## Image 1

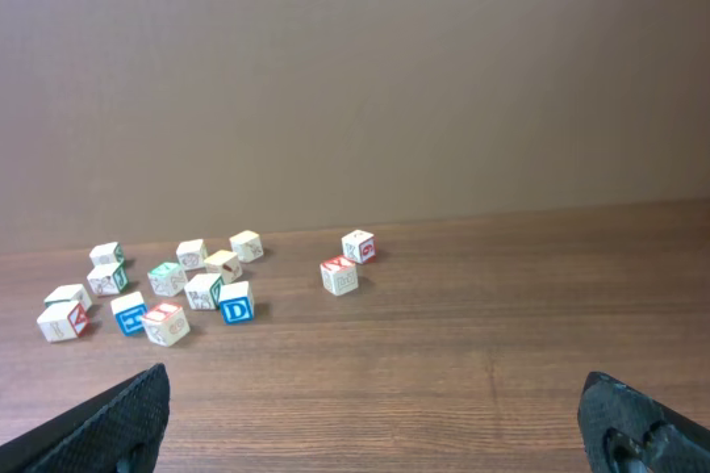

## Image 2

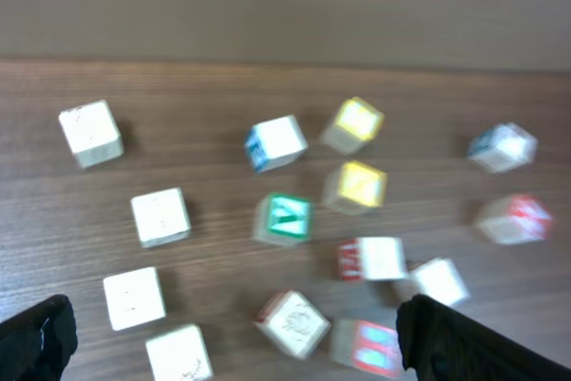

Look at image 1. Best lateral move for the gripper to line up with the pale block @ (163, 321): left.
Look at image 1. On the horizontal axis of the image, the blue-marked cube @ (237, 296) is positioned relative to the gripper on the left.
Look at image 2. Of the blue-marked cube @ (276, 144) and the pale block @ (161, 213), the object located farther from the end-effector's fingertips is the blue-marked cube.
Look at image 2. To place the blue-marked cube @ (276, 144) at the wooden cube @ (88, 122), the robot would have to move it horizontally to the left in the image.
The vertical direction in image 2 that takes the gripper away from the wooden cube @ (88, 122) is down.
